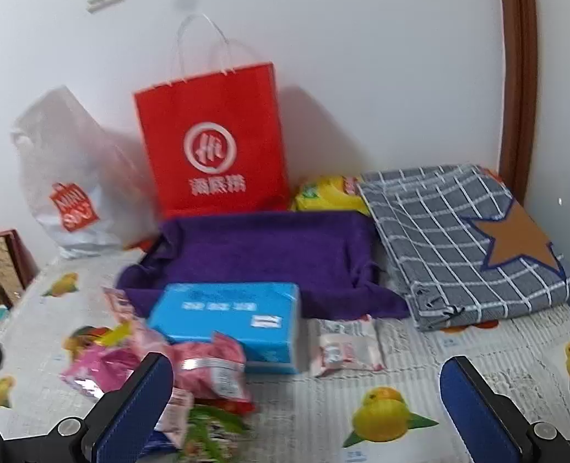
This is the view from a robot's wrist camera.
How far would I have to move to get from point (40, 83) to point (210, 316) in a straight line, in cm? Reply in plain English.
Somewhere around 69 centimetres.
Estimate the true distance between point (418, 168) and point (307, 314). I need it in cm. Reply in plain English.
37 centimetres or so.
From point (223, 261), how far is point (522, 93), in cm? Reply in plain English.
It's about 64 centimetres.
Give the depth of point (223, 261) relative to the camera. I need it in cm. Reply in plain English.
Depth: 51 centimetres.
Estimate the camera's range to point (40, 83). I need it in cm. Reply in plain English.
57 centimetres, roughly.
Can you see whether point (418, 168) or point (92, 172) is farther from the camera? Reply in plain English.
Looks like point (418, 168).
